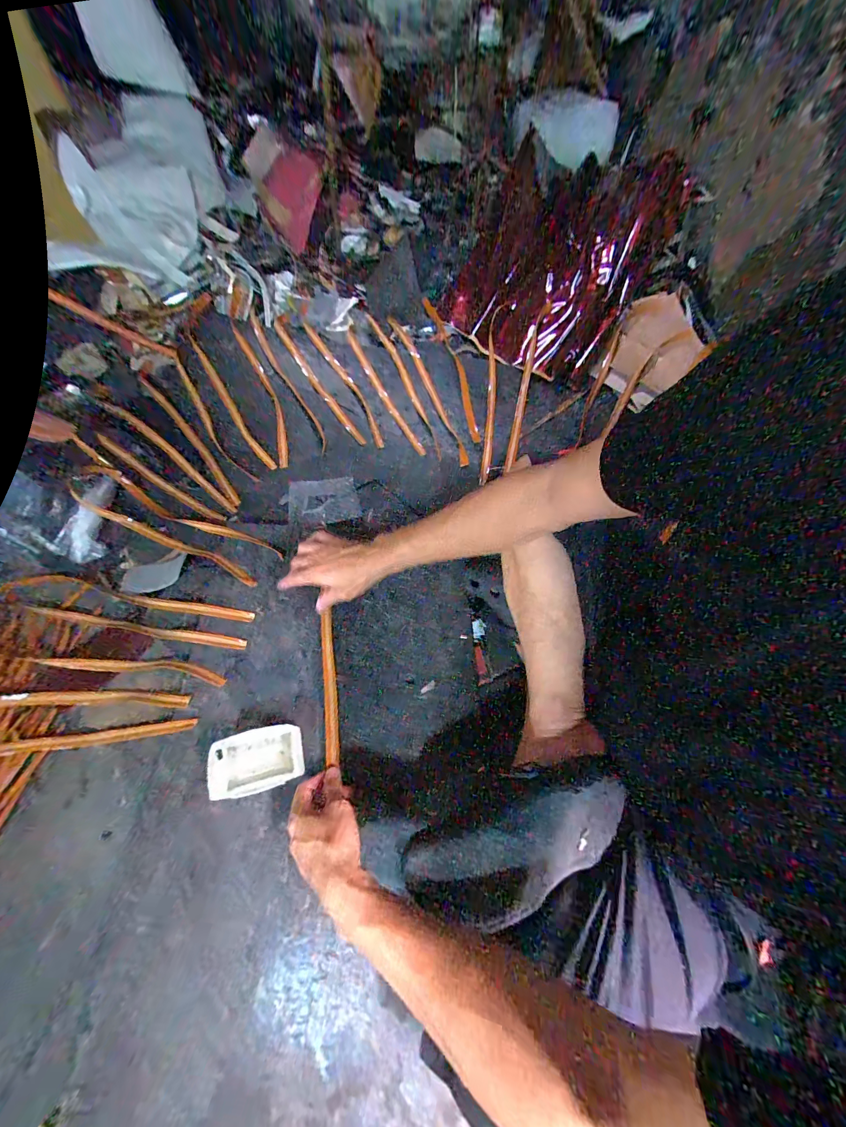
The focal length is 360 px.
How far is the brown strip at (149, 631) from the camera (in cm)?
56.6
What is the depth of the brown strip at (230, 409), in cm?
76.3
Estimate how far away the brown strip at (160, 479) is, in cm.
67.6
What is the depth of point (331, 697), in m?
0.503
